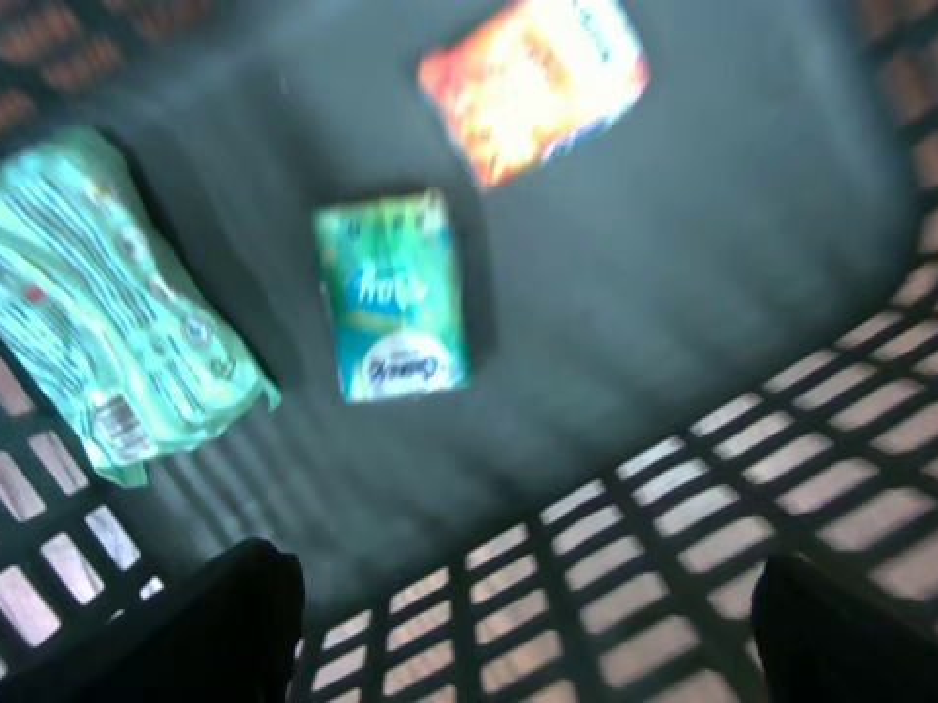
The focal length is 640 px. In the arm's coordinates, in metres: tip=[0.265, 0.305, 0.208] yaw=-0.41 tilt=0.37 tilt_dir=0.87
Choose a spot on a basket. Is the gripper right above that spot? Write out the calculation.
Basket: at (919, 459)
Spot straight below the gripper: (470, 388)
Error right in the picture ≈ 0.126 m
Error up in the picture ≈ -0.005 m
Picture right, in the arm's axes = (cos(yaw), sin(yaw)) = (cos(-0.41), sin(-0.41)) = (0.917, -0.399)
Picture up, in the arm's axes = (-sin(yaw), cos(yaw)) = (0.399, 0.917)
Move = error right × picture right + error up × picture up = 0.126 × (0.917, -0.399) + (-0.005) × (0.399, 0.917) = (0.114, -0.055) m
Target = tip + move = (0.265, 0.305) + (0.114, -0.055) = (0.379, 0.250) m
Distance to move = √(0.114² + (-0.055)²) = 0.127 m
Lined up (within 0.02 m)? 0.127 ≥ 0.02, so no
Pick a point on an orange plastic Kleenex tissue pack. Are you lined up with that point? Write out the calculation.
Orange plastic Kleenex tissue pack: at (542, 77)
Spot straight below the gripper: (470, 388)
Error right in the picture ≈ 0.024 m
Error up in the picture ≈ 0.121 m
Picture right, in the arm's axes = (cos(yaw), sin(yaw)) = (cos(-0.41), sin(-0.41)) = (0.917, -0.399)
Picture up, in the arm's axes = (-sin(yaw), cos(yaw)) = (0.399, 0.917)
Move = error right × picture right + error up × picture up = 0.024 × (0.917, -0.399) + 0.121 × (0.399, 0.917) = (0.070, 0.101) m
Target = tip + move = (0.265, 0.305) + (0.070, 0.101) = (0.335, 0.406) m
Distance to move = √(0.070² + 0.101²) = 0.123 m
Lined up (within 0.02 m)? 0.123 ≥ 0.02, so no
